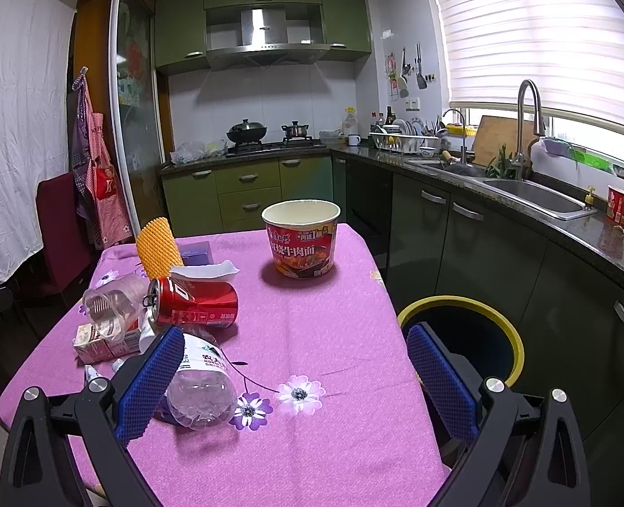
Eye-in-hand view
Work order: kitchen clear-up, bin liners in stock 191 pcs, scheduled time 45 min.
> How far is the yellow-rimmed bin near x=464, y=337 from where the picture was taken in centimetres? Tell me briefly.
About 45.4 centimetres.
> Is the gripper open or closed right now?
Wide open
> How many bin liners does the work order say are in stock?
191 pcs
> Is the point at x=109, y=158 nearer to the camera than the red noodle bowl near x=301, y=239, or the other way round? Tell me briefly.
The red noodle bowl near x=301, y=239, by the look of it.
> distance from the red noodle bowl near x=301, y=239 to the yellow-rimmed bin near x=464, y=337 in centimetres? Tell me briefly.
Close to 36.2 centimetres.
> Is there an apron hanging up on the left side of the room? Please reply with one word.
Yes
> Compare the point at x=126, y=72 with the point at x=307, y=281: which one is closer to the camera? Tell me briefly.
The point at x=307, y=281 is in front.
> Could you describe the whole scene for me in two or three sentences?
This is a kitchen with dark green cabinets, a stove under a range hood, and a sink beneath a window with a striped blind. In front is a table with a pink floral cloth, holding an instant noodle tub, a red can, a plastic bottle and other litter. Two robot gripper arms with blue pads reach in from the bottom, and a black bin with a yellow rim stands beside the table.
